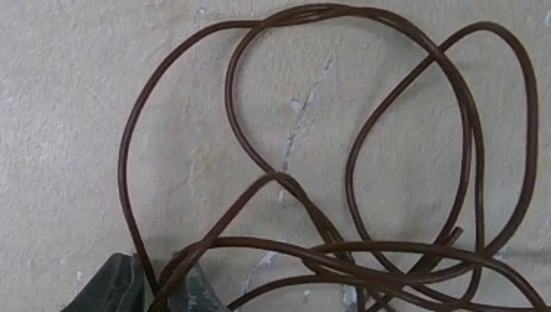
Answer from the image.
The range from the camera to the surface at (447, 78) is 15.9 centimetres.
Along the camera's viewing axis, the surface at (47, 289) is 15.2 centimetres out.
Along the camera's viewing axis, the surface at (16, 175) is 14.9 centimetres out.
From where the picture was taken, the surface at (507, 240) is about 16.4 centimetres away.
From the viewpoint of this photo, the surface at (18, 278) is 15.1 centimetres away.
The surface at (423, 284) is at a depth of 16.2 centimetres.
